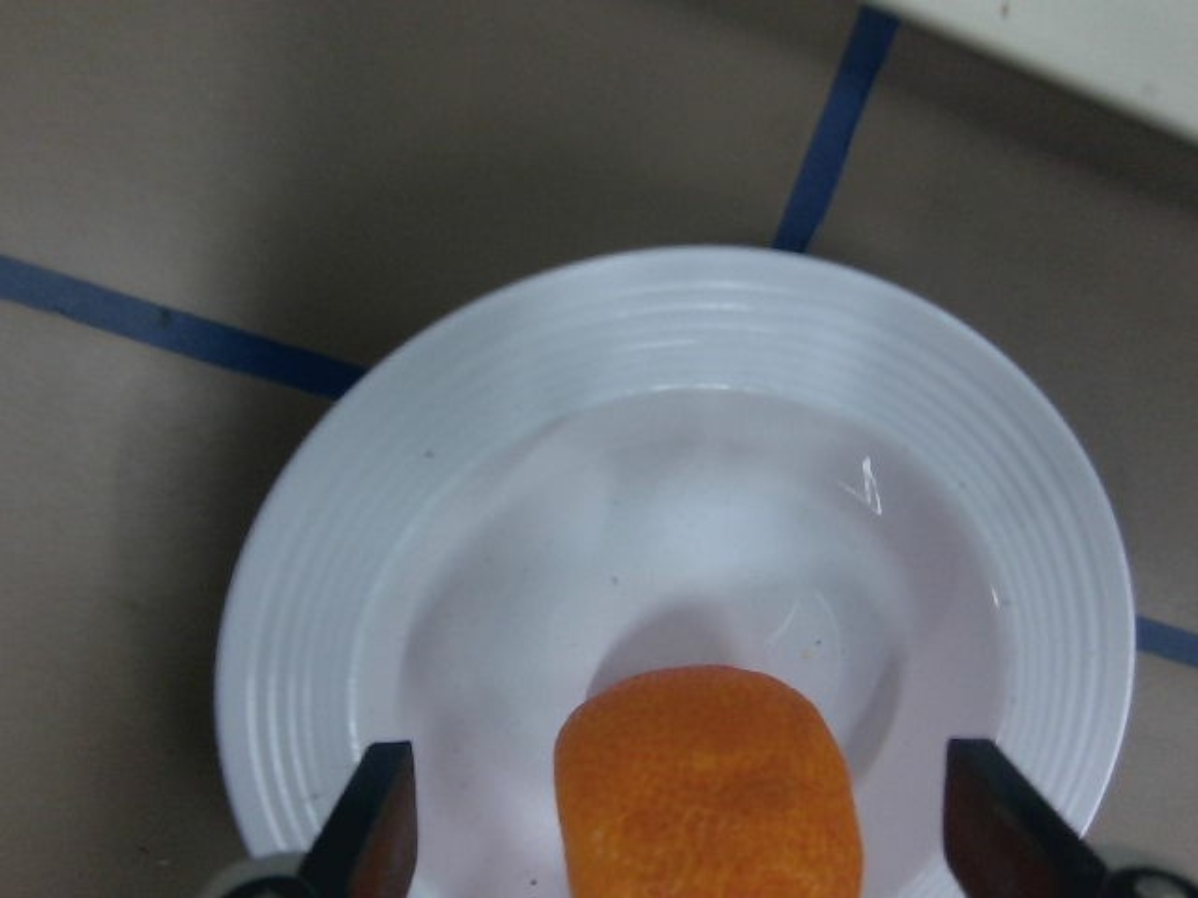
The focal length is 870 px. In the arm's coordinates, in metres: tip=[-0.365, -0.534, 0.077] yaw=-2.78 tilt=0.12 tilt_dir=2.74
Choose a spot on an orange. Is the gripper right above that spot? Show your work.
Orange: at (714, 786)
Where the gripper would land: (646, 679)
Gap right in the image ≈ 0.010 m
Gap up in the image ≈ -0.015 m
Image right, in the arm's axes = (cos(yaw), sin(yaw)) = (cos(-2.78), sin(-2.78)) = (-0.935, -0.354)
Image up, in the arm's axes = (-sin(yaw), cos(yaw)) = (0.354, -0.935)
Move = gap right × image right + gap up × image up = 0.010 × (-0.935, -0.354) + (-0.015) × (0.354, -0.935) = (-0.015, 0.010) m
Goal = tip + move = (-0.365, -0.534) + (-0.015, 0.010) = (-0.380, -0.524) m
Length of the move = √((-0.015)² + 0.010²) = 0.018 m
Lined up (within 0.02 m)? 0.018 < 0.02, so yes
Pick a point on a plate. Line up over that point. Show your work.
Plate: at (656, 302)
Where the gripper would land: (646, 679)
Gap right in the image ≈ 0.004 m
Gap up in the image ≈ 0.083 m
Image right, in the arm's axes = (cos(yaw), sin(yaw)) = (cos(-2.78), sin(-2.78)) = (-0.935, -0.354)
Image up, in the arm's axes = (-sin(yaw), cos(yaw)) = (0.354, -0.935)
Move = gap right × image right + gap up × image up = 0.004 × (-0.935, -0.354) + 0.083 × (0.354, -0.935) = (0.026, -0.079) m
Goal = tip + move = (-0.365, -0.534) + (0.026, -0.079) = (-0.339, -0.613) m
Length of the move = √(0.026² + (-0.079)²) = 0.083 m
Lined up already (within 0.02 m)? 0.083 ≥ 0.02, so no
